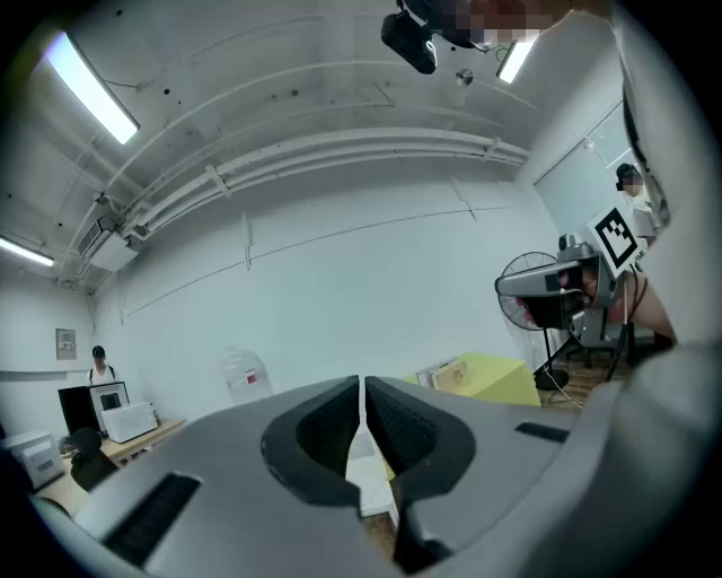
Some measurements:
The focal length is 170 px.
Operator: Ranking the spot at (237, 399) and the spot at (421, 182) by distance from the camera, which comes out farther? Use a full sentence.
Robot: In this photo, of the spot at (237, 399) and the spot at (421, 182), the more distant one is the spot at (421, 182).
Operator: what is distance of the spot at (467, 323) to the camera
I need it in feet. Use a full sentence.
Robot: The range from the camera to the spot at (467, 323) is 4.8 ft.
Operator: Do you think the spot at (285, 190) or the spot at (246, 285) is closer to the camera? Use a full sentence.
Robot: For the spot at (285, 190) versus the spot at (246, 285), closer to the camera is the spot at (246, 285).
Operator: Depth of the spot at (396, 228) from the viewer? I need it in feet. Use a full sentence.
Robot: The distance between the lens and the spot at (396, 228) is 5.3 ft.
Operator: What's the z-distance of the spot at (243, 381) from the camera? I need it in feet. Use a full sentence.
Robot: From the viewpoint of this photo, the spot at (243, 381) is 3.5 ft away.
